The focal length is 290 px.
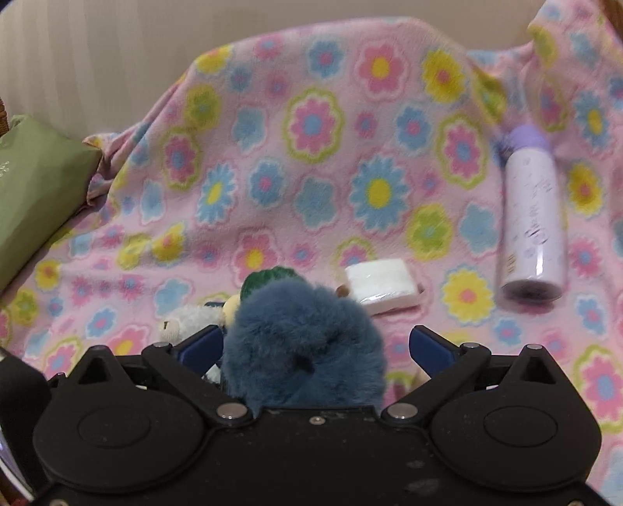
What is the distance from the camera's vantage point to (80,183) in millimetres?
350

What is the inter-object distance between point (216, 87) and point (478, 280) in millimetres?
360

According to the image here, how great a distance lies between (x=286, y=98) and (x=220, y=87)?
8.5cm

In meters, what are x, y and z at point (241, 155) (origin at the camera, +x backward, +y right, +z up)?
(-0.317, -0.090, 0.119)

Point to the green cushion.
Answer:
(39, 187)

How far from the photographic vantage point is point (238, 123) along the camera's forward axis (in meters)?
0.307

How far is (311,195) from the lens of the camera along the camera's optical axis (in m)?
0.306

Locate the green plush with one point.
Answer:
(269, 278)

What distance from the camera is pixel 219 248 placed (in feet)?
1.078

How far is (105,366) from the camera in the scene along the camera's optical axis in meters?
0.065

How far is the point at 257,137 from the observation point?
30.6 centimetres

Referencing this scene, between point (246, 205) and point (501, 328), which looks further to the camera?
point (246, 205)

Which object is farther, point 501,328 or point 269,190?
point 269,190

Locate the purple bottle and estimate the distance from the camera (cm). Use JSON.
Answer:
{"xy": [534, 218], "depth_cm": 20.5}

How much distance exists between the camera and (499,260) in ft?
0.854

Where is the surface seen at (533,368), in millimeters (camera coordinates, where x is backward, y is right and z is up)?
(-70, 69, -36)

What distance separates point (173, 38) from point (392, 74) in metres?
0.319

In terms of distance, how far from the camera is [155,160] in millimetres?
333

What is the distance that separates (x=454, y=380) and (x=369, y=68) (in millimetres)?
300

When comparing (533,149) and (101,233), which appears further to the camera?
(101,233)
